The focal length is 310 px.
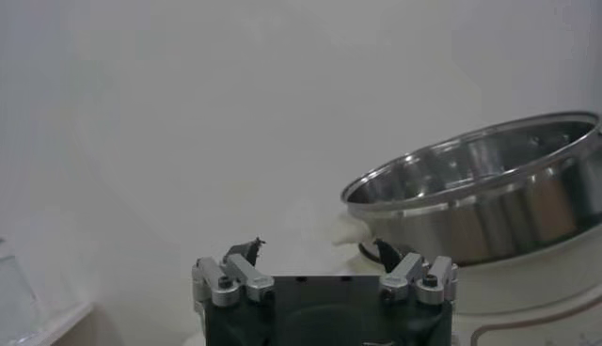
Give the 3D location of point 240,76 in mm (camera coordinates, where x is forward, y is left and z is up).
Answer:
(653, 132, 206)

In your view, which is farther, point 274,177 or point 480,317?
point 274,177

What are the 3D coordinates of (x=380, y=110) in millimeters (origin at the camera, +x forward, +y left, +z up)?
(699, -176, 144)

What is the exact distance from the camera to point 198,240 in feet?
2.233

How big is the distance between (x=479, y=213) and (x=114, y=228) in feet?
2.204

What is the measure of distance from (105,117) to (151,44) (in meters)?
0.174

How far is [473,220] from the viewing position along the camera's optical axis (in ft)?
0.891

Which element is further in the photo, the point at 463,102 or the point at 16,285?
the point at 463,102

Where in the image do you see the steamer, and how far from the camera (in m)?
(490, 198), 0.263 m

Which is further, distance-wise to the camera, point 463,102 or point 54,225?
point 463,102

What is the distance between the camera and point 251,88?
659mm

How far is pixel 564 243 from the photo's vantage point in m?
0.263

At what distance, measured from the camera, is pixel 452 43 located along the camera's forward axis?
2.298 ft

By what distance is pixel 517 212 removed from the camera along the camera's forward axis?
10.32 inches

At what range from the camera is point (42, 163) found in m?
0.603

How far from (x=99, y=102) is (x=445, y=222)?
656 millimetres

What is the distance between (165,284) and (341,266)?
1.312 ft

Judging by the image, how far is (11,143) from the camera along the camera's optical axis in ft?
1.929
